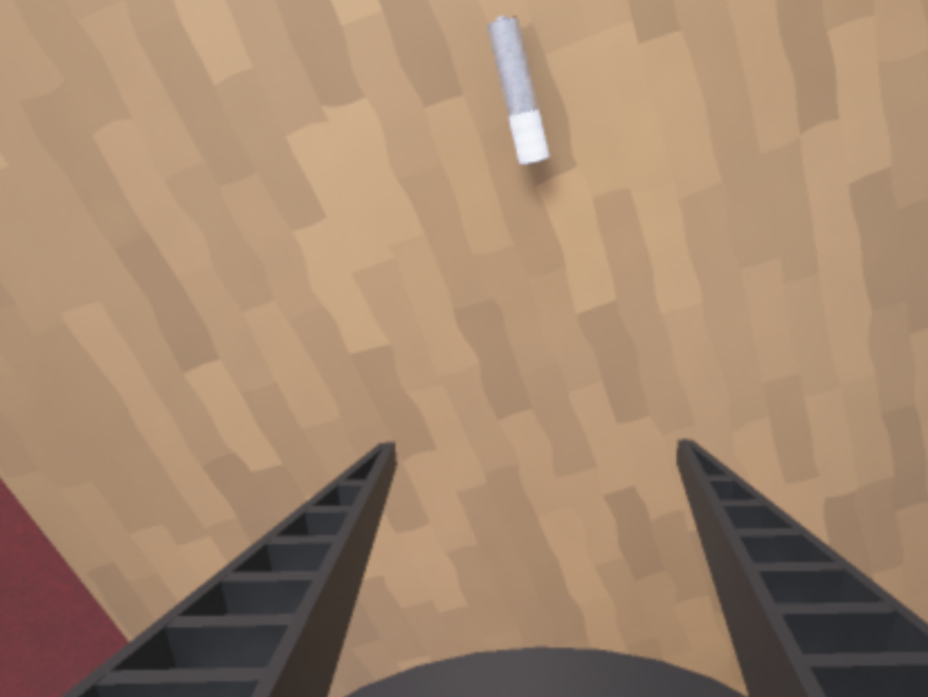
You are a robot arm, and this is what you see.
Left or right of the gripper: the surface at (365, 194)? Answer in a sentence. Aligning the TCP with the surface at (365, 194) requires a shift to the left.
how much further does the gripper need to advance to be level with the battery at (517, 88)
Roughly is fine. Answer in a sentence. Projected onto the approach axis, the distance from the fingertips to the battery at (517, 88) comes to 9 centimeters.
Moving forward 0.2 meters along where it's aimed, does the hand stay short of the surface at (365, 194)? no
